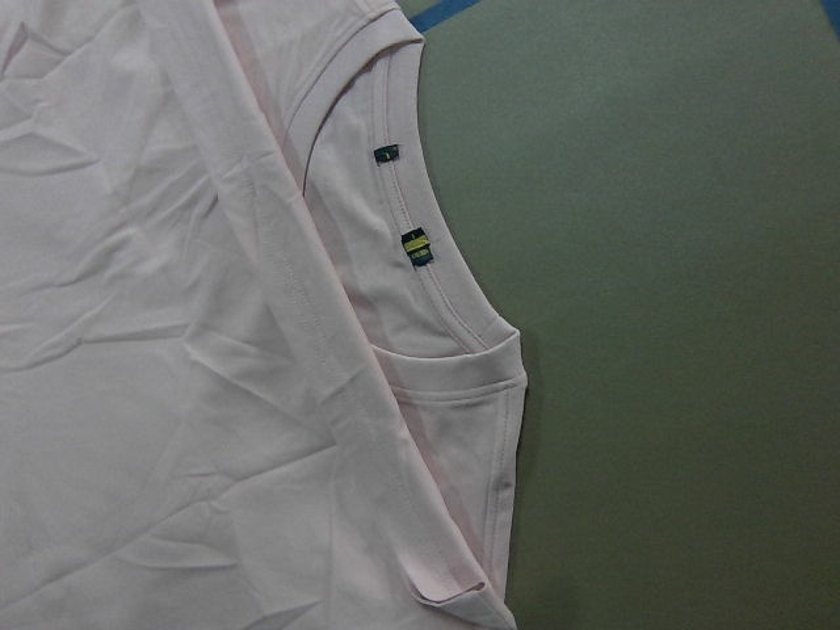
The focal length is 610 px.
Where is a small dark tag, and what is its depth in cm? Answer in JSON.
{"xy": [415, 242], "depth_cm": 29.8}
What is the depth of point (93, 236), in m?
0.349
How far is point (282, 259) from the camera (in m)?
0.312
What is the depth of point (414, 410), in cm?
29.6
